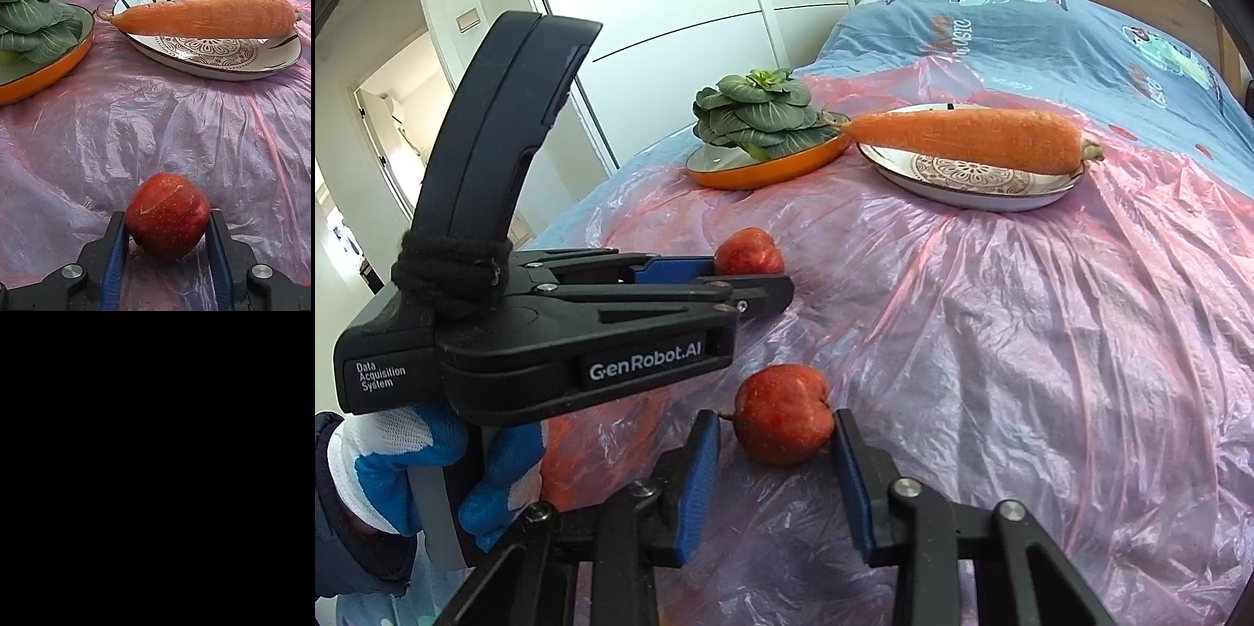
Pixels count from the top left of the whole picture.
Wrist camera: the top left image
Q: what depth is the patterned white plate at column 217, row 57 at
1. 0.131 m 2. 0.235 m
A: 2. 0.235 m
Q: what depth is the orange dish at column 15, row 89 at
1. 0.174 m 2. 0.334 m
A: 1. 0.174 m
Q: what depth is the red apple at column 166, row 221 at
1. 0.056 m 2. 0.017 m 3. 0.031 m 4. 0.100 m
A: 4. 0.100 m
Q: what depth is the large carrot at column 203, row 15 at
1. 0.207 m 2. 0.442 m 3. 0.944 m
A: 1. 0.207 m
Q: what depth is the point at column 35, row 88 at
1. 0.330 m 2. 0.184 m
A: 2. 0.184 m
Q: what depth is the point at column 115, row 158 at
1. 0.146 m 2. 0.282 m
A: 1. 0.146 m
